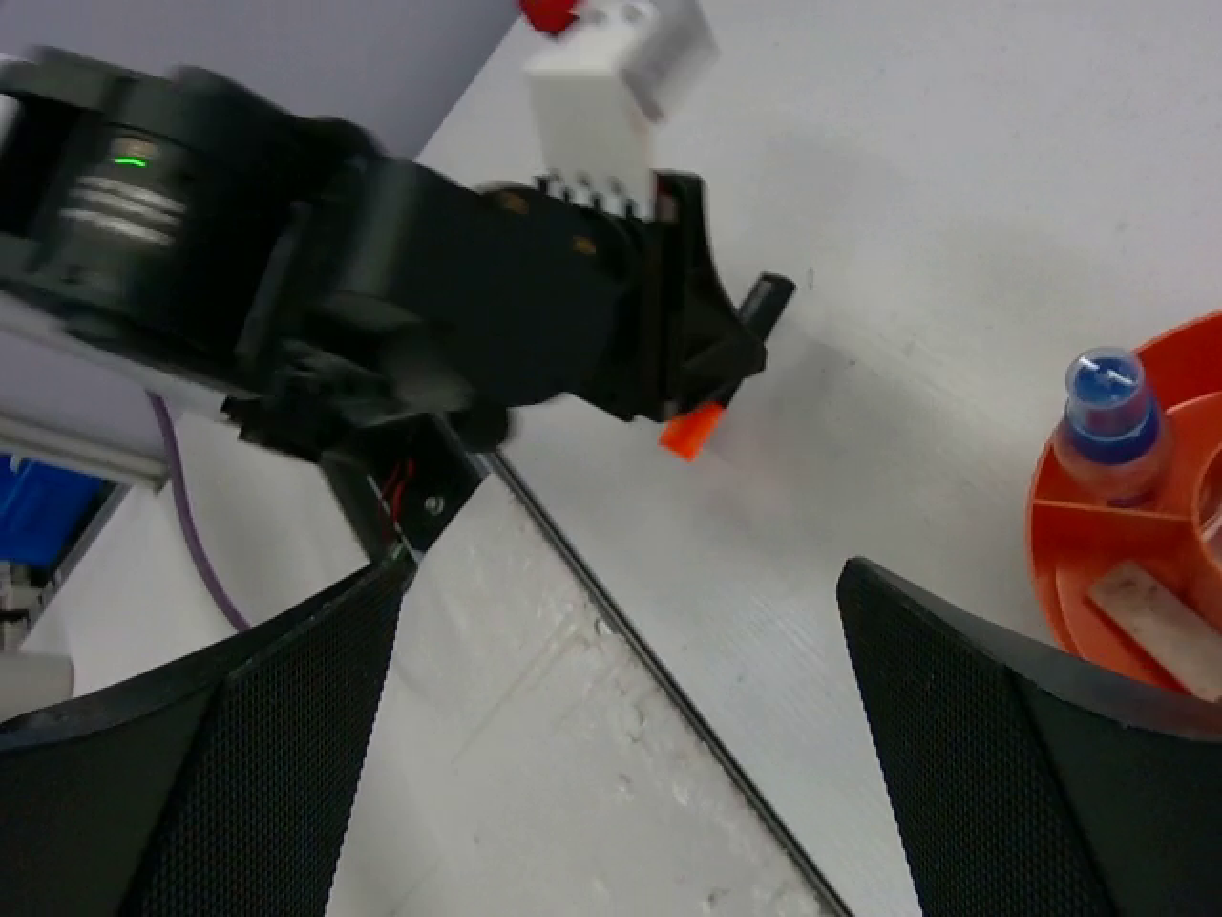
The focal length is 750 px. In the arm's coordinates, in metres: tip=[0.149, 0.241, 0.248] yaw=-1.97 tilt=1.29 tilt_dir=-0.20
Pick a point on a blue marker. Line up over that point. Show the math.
Blue marker: pixel (1108, 405)
Spot straight below the gripper: (921, 663)
Offset right in the image: about 0.089 m
Offset up in the image: about 0.047 m
Image right, in the arm's axes = (cos(yaw), sin(yaw)) = (cos(-1.97), sin(-1.97)) = (-0.389, -0.921)
Image up, in the arm's axes = (-sin(yaw), cos(yaw)) = (0.921, -0.389)
Move = offset right * image right + offset up * image up = 0.089 * (-0.389, -0.921) + 0.047 * (0.921, -0.389) = (0.009, -0.100) m
Goal = tip + move = (0.149, 0.241) + (0.009, -0.100) = (0.158, 0.141) m
Length of the move = sqrt(0.009^2 + (-0.100)^2) = 0.100 m
Lined up already (within 0.02 m)? 0.100 >= 0.02, so no
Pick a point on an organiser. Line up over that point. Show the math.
Organiser: pixel (1148, 575)
Spot straight below the gripper: (921, 663)
Offset right in the image: about 0.091 m
Offset up in the image: about 0.020 m
Image right, in the arm's axes = (cos(yaw), sin(yaw)) = (cos(-1.97), sin(-1.97)) = (-0.389, -0.921)
Image up, in the arm's axes = (-sin(yaw), cos(yaw)) = (0.921, -0.389)
Move = offset right * image right + offset up * image up = 0.091 * (-0.389, -0.921) + 0.020 * (0.921, -0.389) = (-0.017, -0.092) m
Goal = tip + move = (0.149, 0.241) + (-0.017, -0.092) = (0.132, 0.149) m
Length of the move = sqrt((-0.017)^2 + (-0.092)^2) = 0.094 m
Lined up already (within 0.02 m)? 0.094 >= 0.02, so no
